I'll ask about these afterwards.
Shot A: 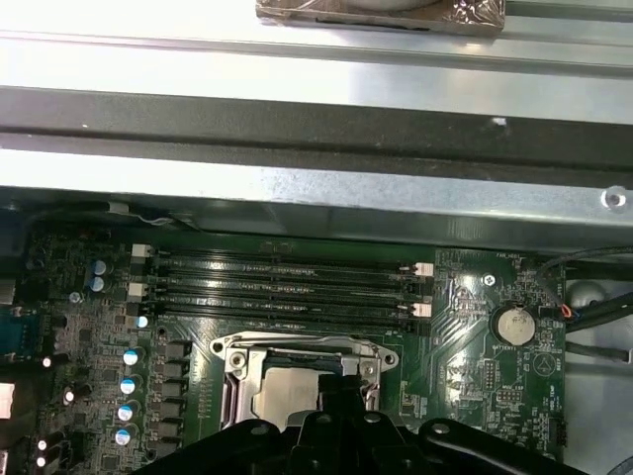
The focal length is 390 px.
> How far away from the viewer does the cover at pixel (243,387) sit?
20.7 centimeters
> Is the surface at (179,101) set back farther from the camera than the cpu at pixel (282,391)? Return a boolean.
false
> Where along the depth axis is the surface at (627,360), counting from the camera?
22.5 centimeters
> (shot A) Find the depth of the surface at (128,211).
18.5 centimeters
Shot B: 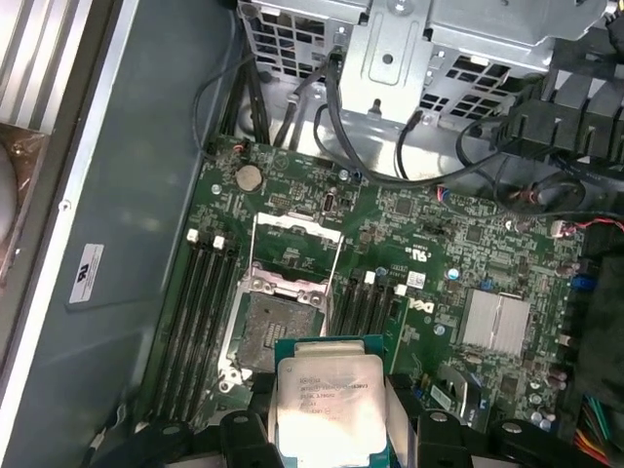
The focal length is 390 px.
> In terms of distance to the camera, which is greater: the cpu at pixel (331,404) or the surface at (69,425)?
the surface at (69,425)
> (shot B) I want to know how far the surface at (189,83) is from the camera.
25.2 centimeters
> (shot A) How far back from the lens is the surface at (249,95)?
25.4 centimeters
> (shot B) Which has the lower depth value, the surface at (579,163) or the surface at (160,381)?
the surface at (579,163)
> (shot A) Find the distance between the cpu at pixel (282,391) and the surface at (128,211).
11.8 centimeters
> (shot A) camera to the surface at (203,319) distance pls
21.6 centimeters
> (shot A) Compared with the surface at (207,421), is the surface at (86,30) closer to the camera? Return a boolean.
false
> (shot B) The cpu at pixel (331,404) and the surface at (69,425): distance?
16.2 centimeters
